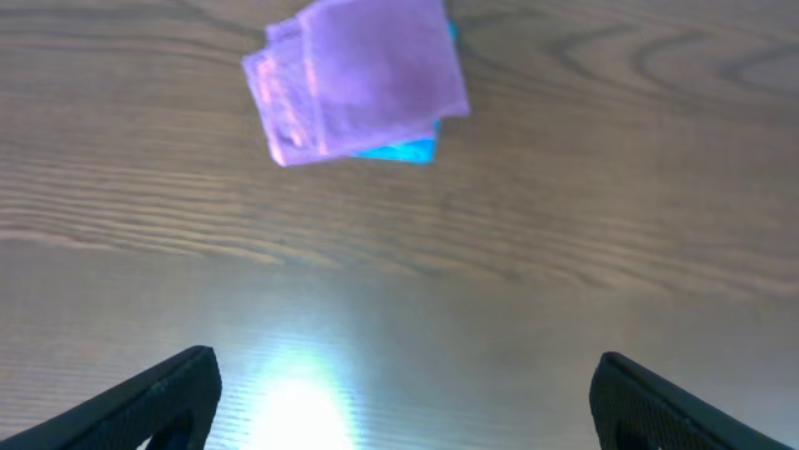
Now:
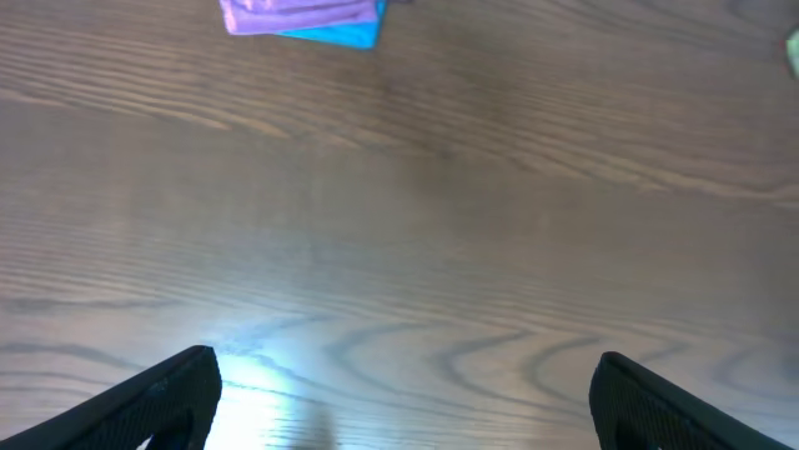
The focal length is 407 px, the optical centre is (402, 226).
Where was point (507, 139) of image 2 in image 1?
[576, 253]
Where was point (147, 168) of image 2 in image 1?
[199, 309]
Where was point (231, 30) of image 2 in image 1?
[280, 162]
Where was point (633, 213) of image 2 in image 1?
[717, 326]
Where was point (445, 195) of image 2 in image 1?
[510, 320]
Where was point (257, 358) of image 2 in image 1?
out of view
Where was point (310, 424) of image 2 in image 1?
out of view
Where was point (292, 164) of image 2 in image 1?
[348, 296]
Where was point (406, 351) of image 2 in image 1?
out of view
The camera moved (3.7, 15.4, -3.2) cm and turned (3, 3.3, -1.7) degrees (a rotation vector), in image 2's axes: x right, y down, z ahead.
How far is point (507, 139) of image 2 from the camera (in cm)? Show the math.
Same point in image 1: (576, 253)
Lens distortion: small
With the camera's turn undone = (576, 253) rotated by (-3, -3.3, 1.7) degrees = (549, 278)
Shift in y = 278 - 139 = 139 px
Pixels from centre = 278 - 226 = 52 px
Depth = (focal length * move down - pixels from centre * move ahead) / shift = (407 * 15.4 - 52 * (-3.2)) / 139 = (6267.8 - (-166.4)) / 139 = 6434.2 / 139 = 46.3 cm
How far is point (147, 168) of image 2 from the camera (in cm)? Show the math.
Same point in image 1: (199, 309)
Lens distortion: small
With the camera's turn undone = (199, 309) rotated by (-3, -3.3, 1.7) degrees = (163, 328)
Shift in y = 328 - 168 = 160 px
Pixels from centre = 328 - 226 = 102 px
Depth = (focal length * move down - pixels from centre * move ahead) / shift = (407 * 15.4 - 102 * (-3.2)) / 160 = (6267.8 - (-326.4)) / 160 = 6594.2 / 160 = 41.2 cm
